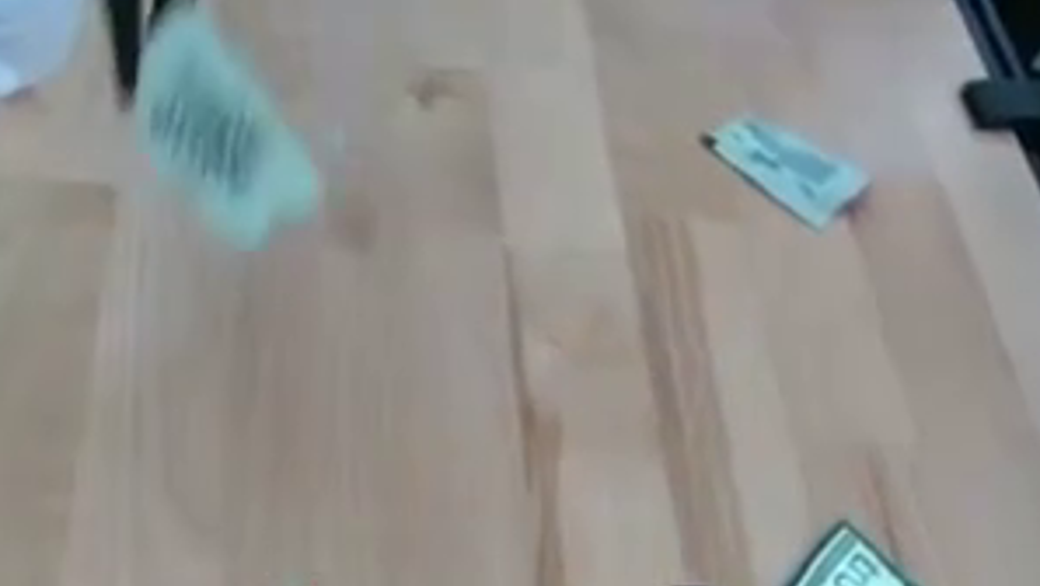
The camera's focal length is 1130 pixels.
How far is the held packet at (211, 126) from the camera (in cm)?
29.7
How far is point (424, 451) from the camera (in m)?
0.36
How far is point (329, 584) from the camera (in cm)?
33.1
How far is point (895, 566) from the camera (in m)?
0.35
